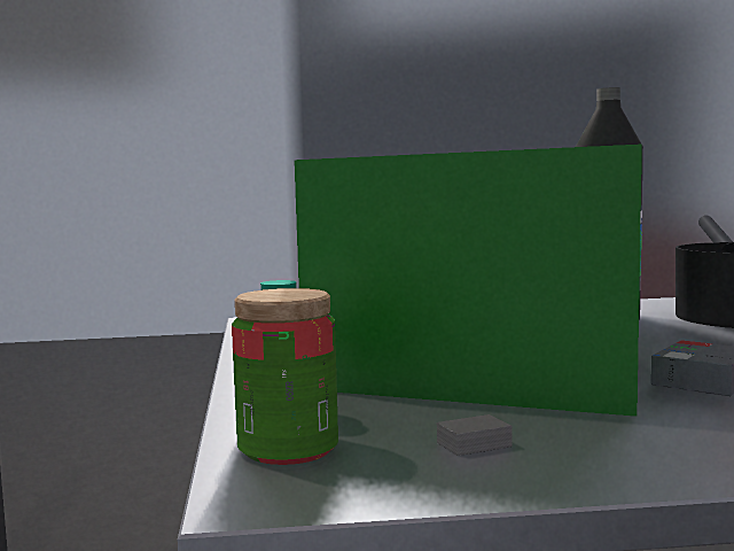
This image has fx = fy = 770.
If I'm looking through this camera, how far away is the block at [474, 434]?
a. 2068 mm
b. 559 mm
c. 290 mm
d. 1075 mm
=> b
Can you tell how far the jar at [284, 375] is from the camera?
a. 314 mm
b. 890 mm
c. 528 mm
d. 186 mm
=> c
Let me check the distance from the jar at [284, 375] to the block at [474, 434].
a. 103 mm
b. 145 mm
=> b
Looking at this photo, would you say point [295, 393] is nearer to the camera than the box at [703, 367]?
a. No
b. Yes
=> b
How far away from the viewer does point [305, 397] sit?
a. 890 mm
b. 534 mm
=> b
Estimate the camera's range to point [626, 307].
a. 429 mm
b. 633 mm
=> b
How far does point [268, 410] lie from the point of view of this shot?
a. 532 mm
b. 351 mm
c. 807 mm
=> a
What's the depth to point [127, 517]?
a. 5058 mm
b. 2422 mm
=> b
